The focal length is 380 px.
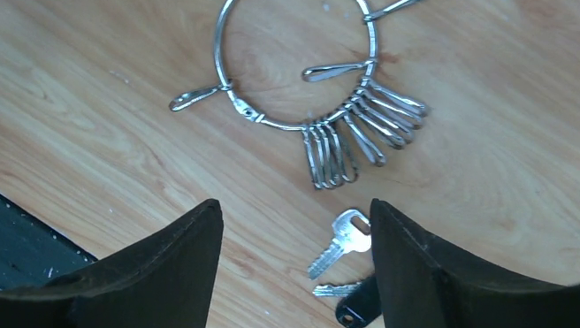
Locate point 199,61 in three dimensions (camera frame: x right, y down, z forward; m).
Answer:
(-0.049, -0.056, 0.206)

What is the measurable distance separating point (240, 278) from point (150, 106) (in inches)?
4.61

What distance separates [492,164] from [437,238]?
0.114 m

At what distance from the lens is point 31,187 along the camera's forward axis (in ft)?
0.819

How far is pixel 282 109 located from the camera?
20.5cm

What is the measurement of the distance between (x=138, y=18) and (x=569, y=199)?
0.807 feet

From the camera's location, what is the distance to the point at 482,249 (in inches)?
8.09

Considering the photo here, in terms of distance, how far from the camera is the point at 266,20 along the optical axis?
0.635 feet

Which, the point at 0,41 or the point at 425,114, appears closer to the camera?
the point at 425,114

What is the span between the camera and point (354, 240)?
0.707 feet

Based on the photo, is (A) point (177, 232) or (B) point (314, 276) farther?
(B) point (314, 276)

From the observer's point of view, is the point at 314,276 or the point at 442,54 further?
the point at 314,276

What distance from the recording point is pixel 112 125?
8.91 inches

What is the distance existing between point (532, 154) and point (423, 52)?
76 mm

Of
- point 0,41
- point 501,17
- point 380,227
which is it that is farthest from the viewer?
point 0,41

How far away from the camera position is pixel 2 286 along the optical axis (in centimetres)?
27.2

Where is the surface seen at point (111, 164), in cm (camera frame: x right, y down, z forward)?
(-10.9, 0.1, 23.4)

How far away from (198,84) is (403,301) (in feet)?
0.515

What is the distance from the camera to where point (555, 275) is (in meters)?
0.202

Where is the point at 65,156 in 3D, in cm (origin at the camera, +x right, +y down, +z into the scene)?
(-14.0, -0.4, 23.8)

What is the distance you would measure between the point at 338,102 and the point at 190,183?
3.91 inches

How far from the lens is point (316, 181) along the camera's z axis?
21.0cm

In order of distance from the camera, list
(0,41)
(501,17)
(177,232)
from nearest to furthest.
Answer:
1. (177,232)
2. (501,17)
3. (0,41)
